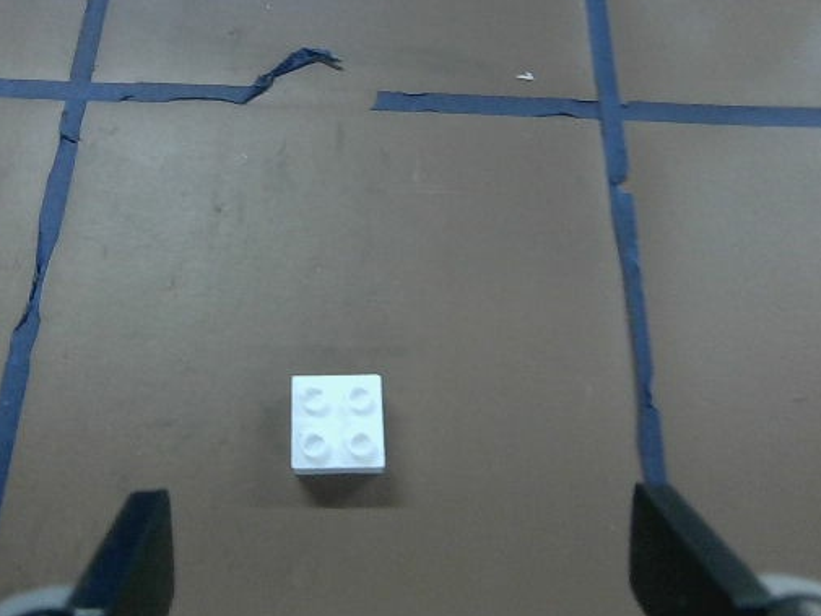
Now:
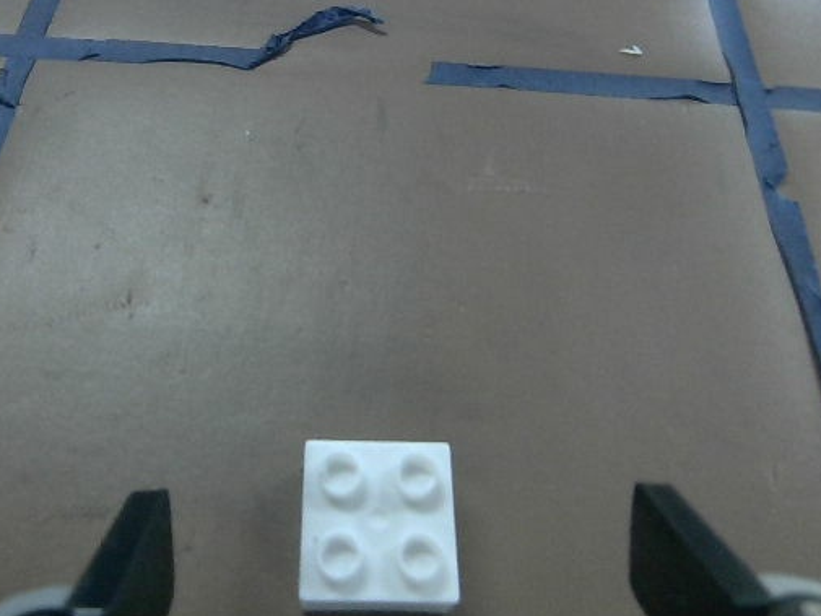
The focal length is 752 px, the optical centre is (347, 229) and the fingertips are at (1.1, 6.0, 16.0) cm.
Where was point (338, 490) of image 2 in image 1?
[312, 407]
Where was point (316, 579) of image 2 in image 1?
[300, 456]
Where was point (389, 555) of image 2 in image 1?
[343, 442]
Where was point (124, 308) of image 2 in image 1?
[170, 289]
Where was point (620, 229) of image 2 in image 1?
[506, 220]
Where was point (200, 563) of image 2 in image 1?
[232, 449]
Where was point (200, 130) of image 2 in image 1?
[211, 155]
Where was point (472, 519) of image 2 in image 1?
[397, 417]
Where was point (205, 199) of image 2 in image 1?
[218, 208]
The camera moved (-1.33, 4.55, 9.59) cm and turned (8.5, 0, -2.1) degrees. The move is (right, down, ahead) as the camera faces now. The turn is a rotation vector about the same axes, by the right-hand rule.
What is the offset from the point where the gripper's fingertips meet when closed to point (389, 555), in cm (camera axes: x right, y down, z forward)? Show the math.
Same point in image 1: (343, 442)
Lens distortion: small
Corrected for the turn = (343, 442) rotated by (-8.5, 0, 2.1) degrees = (332, 568)
Shift in x = 332 - 389 = -57 px
Pixels from centre = 332 - 347 = -15 px
Depth = (focal length * move right - pixels from centre * move ahead) / shift = (752 * (-1.33) - (-15) * 9.59) / (-57) = (-1000.16 - (-143.85)) / (-57) = -856.31 / (-57) = 15.0 cm
Right of the camera = (x - centre x) * depth / focal length = (389 - 347) * 15.0 / 752 = 0.8 cm
Down from the camera = (y - centre y) * depth / focal length = (555 - 229) * 15.0 / 752 = 6.5 cm
Offset = (right, down, depth) - fingertips = (0.8, 6.5, 15.0) - (1.1, 6.0, 16.0) = (-0.3, 0.5, -1.0) cm
Between the fingers? yes
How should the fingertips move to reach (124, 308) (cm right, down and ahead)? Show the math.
Same point in image 1: (170, 289)
Lens distortion: small
Corrected for the turn = (170, 289) rotated by (-8.5, 0, 2.1) degrees = (162, 397)
Shift in y = 397 - 308 = 89 px
Pixels from centre = 397 - 229 = 168 px
Depth = (focal length * move down - pixels from centre * move ahead) / shift = (752 * 4.55 - 168 * 9.59) / 89 = (3421.6 - 1611.12) / 89 = 1810.48 / 89 = 20.3 cm
Right of the camera = (x - centre x) * depth / focal length = (124 - 347) * 20.3 / 752 = -6.0 cm
Down from the camera = (y - centre y) * depth / focal length = (308 - 229) * 20.3 / 752 = 2.1 cm
Offset = (right, down, depth) - fingertips = (-6.0, 2.1, 20.3) - (1.1, 6.0, 16.0) = (-7.1, -3.9, 4.3) cm
Between the fingers? no
